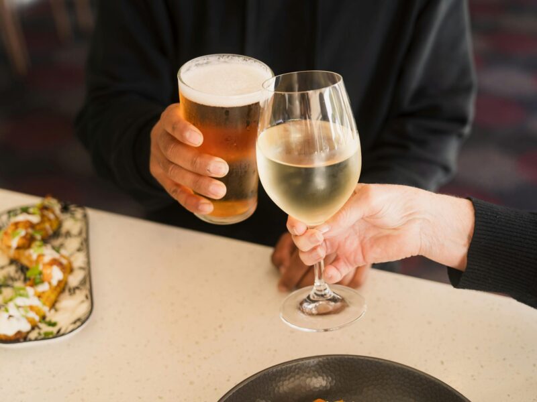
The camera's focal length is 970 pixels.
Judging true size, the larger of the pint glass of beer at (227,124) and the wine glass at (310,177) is the wine glass.
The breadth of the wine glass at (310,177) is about 0.08 meters.
